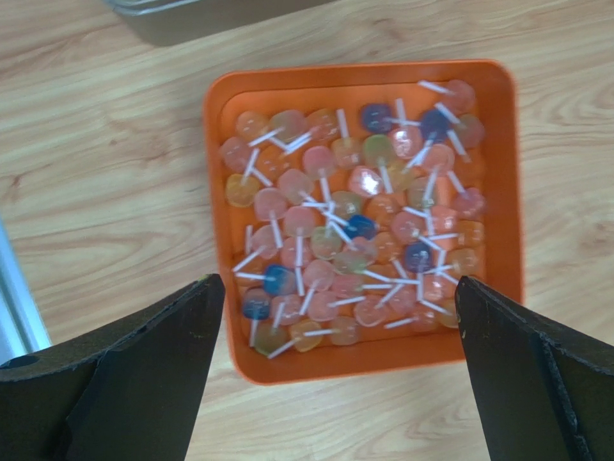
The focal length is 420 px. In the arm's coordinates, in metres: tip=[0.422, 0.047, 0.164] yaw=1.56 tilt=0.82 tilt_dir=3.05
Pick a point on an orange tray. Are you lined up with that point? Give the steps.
Orange tray: pixel (363, 360)
Where the gripper would land if it went straight down: (323, 248)
Gap right in the image ≈ 0.027 m
Gap up in the image ≈ -0.075 m
Image right, in the arm's axes = (cos(yaw), sin(yaw)) = (cos(1.56), sin(1.56)) = (0.011, 1.000)
Image up, in the arm's axes = (-sin(yaw), cos(yaw)) = (-1.000, 0.011)
Move = gap right × image right + gap up × image up = 0.027 × (0.011, 1.000) + (-0.075) × (-1.000, 0.011) = (0.075, 0.026) m
Target = tip + move = (0.422, 0.047) + (0.075, 0.026) = (0.497, 0.073) m
Distance to move = √(0.075² + 0.026²) = 0.079 m
Lined up (within 0.02 m)? 0.079 ≥ 0.02, so no
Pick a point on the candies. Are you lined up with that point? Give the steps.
Candies: pixel (354, 216)
Where the gripper would land if it went straight down: (323, 248)
Gap right in the image ≈ 0.021 m
Gap up in the image ≈ 0.023 m
Image right, in the arm's axes = (cos(yaw), sin(yaw)) = (cos(1.56), sin(1.56)) = (0.011, 1.000)
Image up, in the arm's axes = (-sin(yaw), cos(yaw)) = (-1.000, 0.011)
Move = gap right × image right + gap up × image up = 0.021 × (0.011, 1.000) + 0.023 × (-1.000, 0.011) = (-0.023, 0.021) m
Target = tip + move = (0.422, 0.047) + (-0.023, 0.021) = (0.399, 0.068) m
Distance to move = √((-0.023)² + 0.021²) = 0.031 m
Lined up (within 0.02 m)? 0.031 ≥ 0.02, so no
